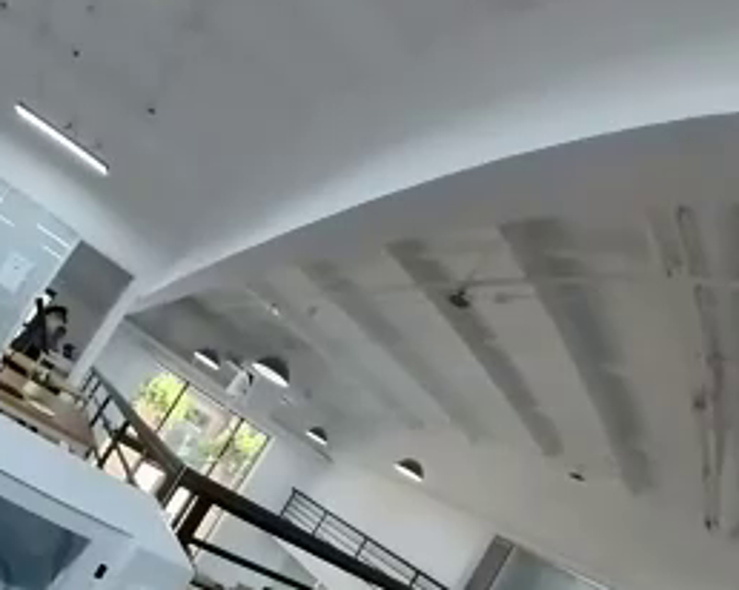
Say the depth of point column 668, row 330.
3.245 m
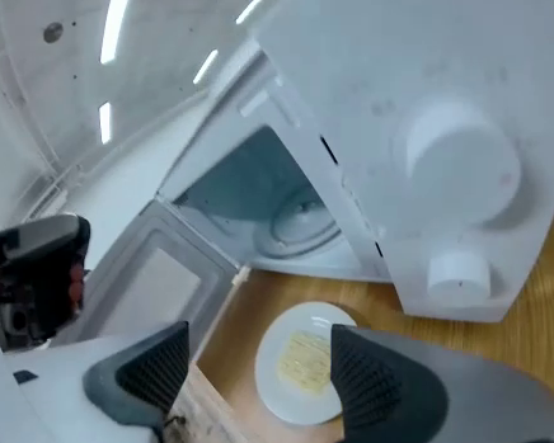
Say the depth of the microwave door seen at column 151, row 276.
0.283 m
